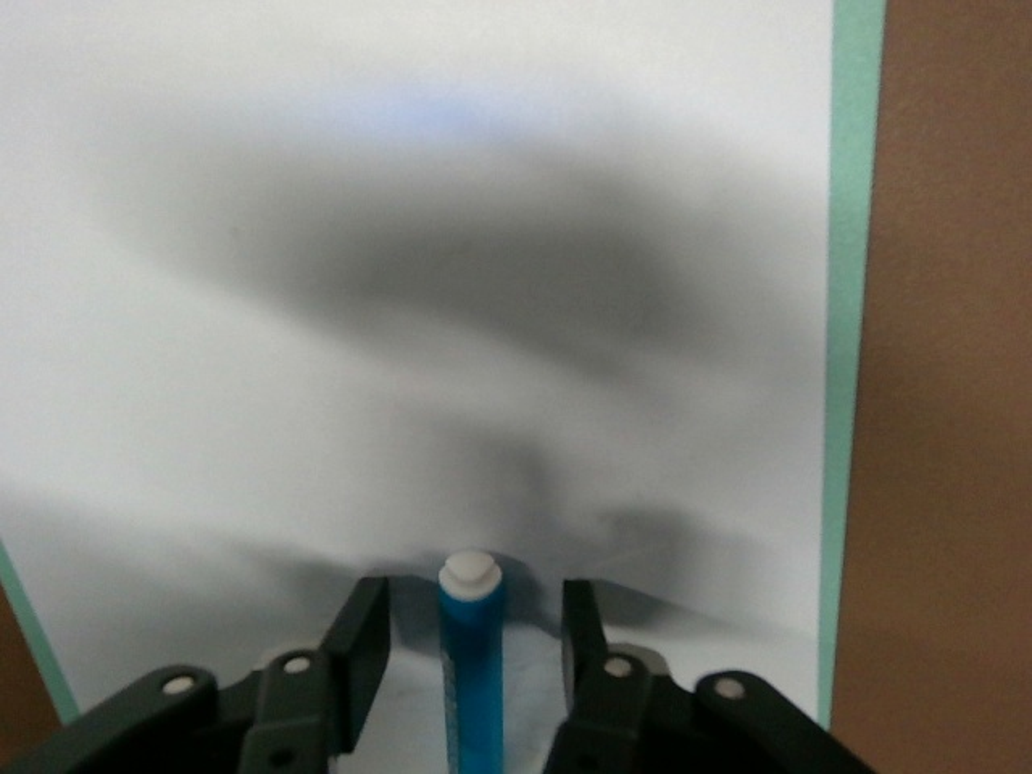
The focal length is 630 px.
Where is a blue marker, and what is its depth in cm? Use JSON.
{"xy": [470, 678], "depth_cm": 15.2}
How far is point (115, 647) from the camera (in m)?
0.173
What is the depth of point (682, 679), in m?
0.166
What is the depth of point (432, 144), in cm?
12.6
